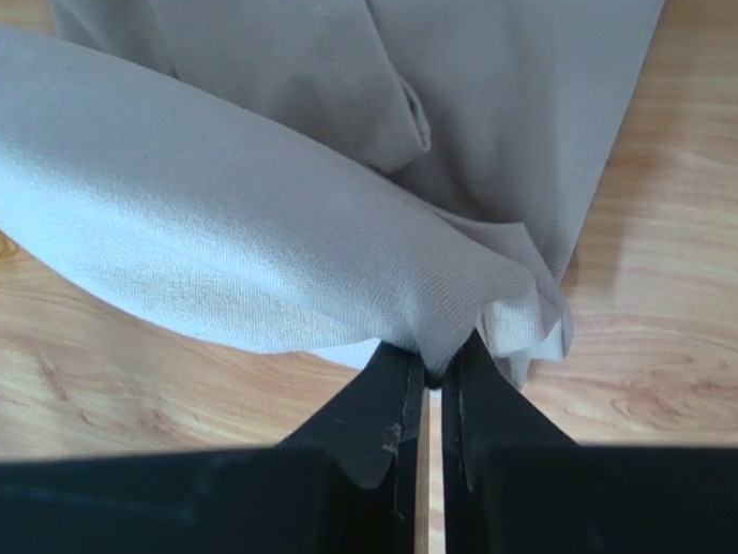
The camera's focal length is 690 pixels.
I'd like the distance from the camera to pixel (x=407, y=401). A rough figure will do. 0.10 metres
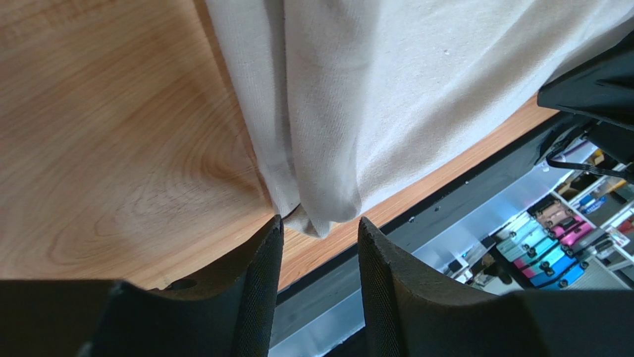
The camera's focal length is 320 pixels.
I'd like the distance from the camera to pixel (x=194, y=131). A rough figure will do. 0.10 metres
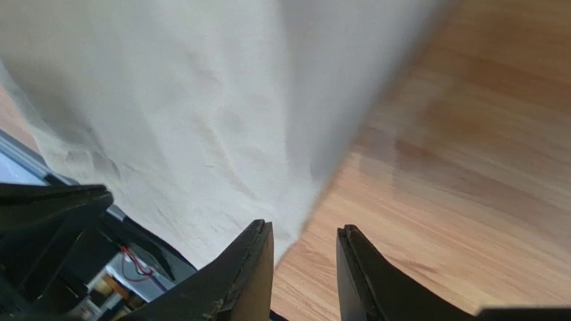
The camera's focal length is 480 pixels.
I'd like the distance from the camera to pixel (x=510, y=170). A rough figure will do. 0.12 metres
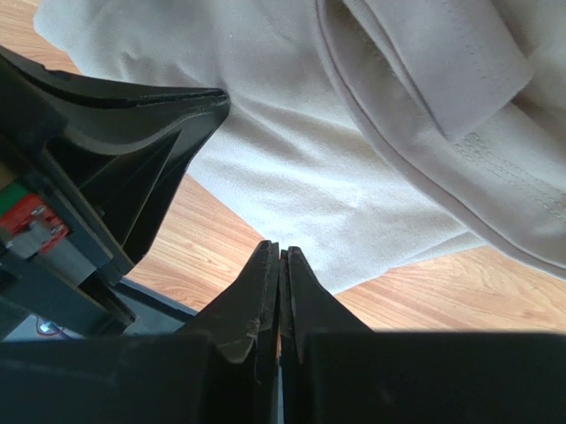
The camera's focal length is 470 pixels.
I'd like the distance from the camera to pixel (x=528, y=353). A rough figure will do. 0.03 metres
